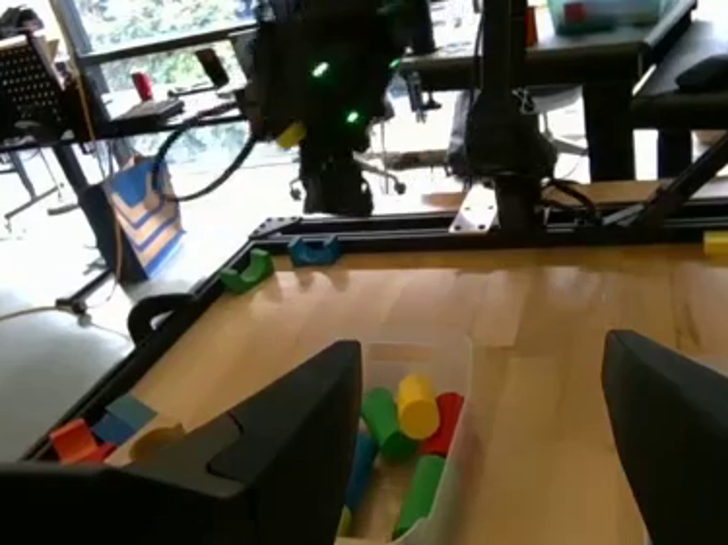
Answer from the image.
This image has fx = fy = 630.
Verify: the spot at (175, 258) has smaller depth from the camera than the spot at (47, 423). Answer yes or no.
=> No
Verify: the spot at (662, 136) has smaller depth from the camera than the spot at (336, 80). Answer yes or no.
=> No
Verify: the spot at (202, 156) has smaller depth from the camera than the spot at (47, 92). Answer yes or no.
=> No
